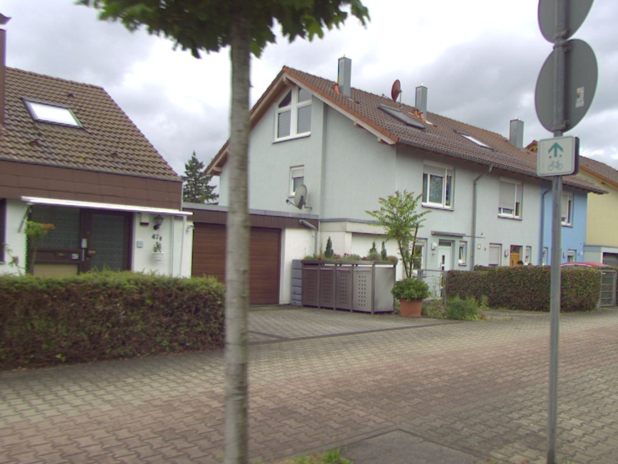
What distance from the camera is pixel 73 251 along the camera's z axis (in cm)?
1217

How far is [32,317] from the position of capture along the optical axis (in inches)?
246

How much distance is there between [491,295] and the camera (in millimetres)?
15854

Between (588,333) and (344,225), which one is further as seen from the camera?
(344,225)

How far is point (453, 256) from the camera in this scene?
2121cm

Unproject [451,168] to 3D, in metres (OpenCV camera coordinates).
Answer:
(5.38, -2.29, 21.02)

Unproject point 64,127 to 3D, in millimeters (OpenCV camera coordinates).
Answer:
(-6036, -2462, 13758)

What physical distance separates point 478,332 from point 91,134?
10.4m

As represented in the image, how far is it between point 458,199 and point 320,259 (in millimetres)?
8554

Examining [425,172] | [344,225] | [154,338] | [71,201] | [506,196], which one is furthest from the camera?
[506,196]

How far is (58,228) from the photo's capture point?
12034 mm

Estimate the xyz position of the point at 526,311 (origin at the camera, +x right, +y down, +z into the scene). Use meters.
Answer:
(5.59, 1.96, 14.15)

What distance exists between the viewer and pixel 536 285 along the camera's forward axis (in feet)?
48.4

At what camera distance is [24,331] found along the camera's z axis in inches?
243

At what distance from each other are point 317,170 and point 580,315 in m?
11.2

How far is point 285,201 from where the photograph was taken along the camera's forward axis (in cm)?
2312

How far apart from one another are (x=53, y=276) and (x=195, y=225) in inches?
145

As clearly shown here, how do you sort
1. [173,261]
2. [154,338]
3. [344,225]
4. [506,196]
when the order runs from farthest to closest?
[506,196] → [344,225] → [173,261] → [154,338]

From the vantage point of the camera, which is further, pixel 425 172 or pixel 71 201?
pixel 425 172

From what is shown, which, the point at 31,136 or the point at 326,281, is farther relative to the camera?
the point at 326,281

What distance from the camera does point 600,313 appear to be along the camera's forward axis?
45.5 feet

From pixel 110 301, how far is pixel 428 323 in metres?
6.36

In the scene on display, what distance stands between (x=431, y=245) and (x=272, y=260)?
696 centimetres
